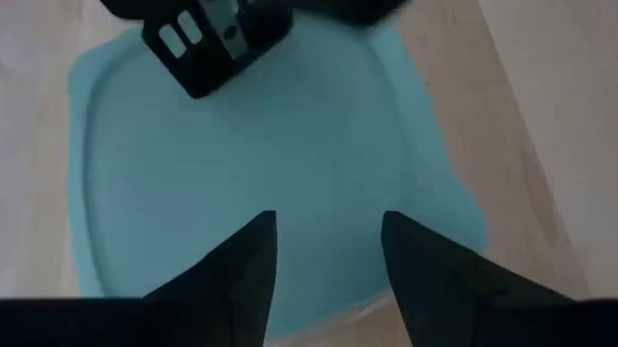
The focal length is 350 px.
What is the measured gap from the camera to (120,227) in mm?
206

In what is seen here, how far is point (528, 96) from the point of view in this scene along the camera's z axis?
17.3 cm

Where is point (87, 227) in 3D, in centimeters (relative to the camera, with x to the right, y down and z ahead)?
(-13.7, 3.4, 20.9)

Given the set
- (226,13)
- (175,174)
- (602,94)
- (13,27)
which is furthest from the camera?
(13,27)

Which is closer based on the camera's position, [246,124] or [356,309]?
[356,309]

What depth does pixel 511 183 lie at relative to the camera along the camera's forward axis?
166 millimetres

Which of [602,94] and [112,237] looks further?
[112,237]

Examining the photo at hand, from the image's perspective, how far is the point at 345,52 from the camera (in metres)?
0.198

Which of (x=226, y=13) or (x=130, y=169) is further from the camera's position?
(x=130, y=169)

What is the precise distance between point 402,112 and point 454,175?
42 millimetres

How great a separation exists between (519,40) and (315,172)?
0.127 metres

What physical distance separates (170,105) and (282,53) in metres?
0.078

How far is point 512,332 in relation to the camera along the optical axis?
2.07 inches

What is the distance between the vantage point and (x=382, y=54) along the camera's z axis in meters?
0.197

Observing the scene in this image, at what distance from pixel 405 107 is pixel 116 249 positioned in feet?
0.610

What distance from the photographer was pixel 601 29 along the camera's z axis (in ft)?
0.562

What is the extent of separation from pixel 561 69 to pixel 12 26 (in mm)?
442

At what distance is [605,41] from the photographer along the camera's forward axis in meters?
0.169

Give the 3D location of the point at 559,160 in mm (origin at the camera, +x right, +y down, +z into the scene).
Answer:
(116, -6, 162)

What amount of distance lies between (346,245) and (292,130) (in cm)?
6.8

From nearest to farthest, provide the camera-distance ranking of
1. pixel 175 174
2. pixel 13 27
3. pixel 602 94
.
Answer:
1. pixel 602 94
2. pixel 175 174
3. pixel 13 27

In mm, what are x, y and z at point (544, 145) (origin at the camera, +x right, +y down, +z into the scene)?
(112, -13, 166)

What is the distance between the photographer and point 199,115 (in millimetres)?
208
